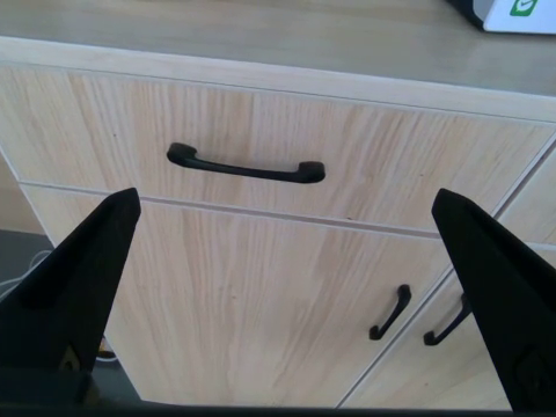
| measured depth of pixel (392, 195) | 316 mm |
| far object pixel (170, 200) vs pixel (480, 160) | Pixel (170, 200) |
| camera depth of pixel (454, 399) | 654 mm |
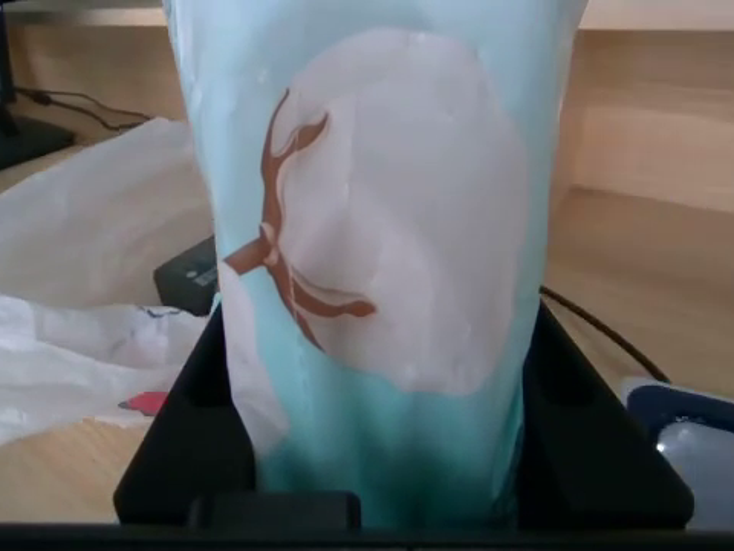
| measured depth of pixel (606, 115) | 448 mm |
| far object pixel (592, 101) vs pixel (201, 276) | Pixel (592, 101) |
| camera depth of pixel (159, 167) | 402 mm |
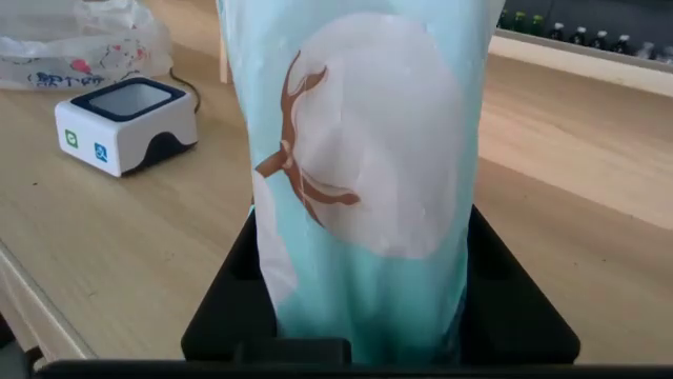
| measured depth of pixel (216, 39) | 773 mm |
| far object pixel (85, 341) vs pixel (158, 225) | Pixel (158, 225) |
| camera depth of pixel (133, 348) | 217 mm |
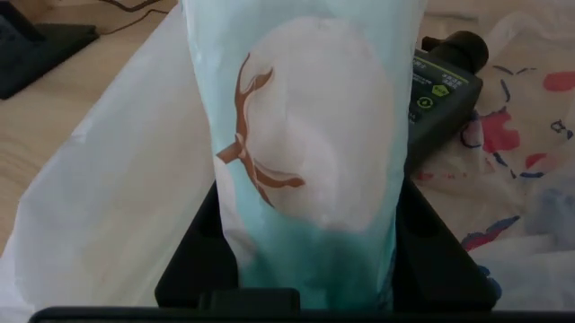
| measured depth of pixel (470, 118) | 171 mm |
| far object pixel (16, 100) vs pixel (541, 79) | Pixel (16, 100) |
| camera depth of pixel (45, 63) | 437 mm |
